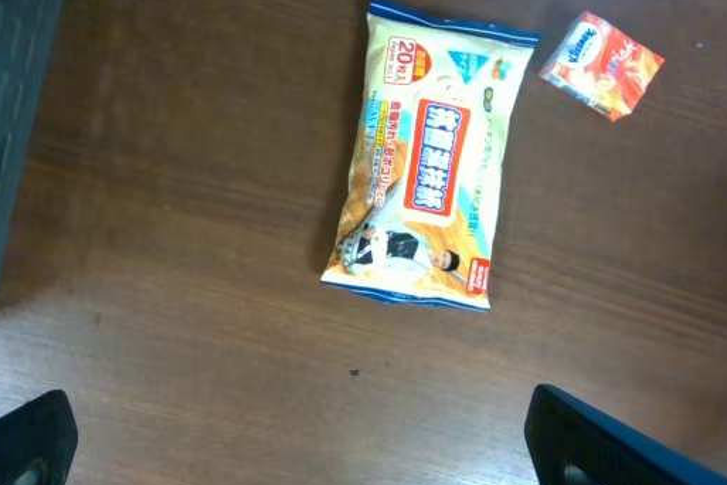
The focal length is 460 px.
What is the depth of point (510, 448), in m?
0.389
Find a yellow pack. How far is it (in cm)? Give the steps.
Location: (447, 64)
Edges: (356, 145), (501, 172)
Span in pixels = sqrt((501 - 356)^2 + (172 - 145)^2) = 147 px
Real span ≈ 11.7 cm
Depth = focal length * real span / span in pixels = 460 * 11.7 / 147 = 36.6 cm
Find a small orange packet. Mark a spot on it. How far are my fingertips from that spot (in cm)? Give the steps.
Where the fingertips would meet: pixel (299, 413), depth ≈ 9.5 cm
Small orange packet: pixel (601, 67), depth ≈ 35.8 cm
Forward = object depth - fingertip depth = 35.8 - 9.5 = 26.3 cm
Right of the fingertips ≈ 23.5 cm
Down from the fingertips ≈ -17.8 cm
Distance = sqrt(forward^2 + right^2 + down^2) = sqrt(26.3^2 + 23.5^2 + (-17.8)^2) = 39.5 cm
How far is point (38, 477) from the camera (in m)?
0.083
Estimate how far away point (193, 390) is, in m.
0.379
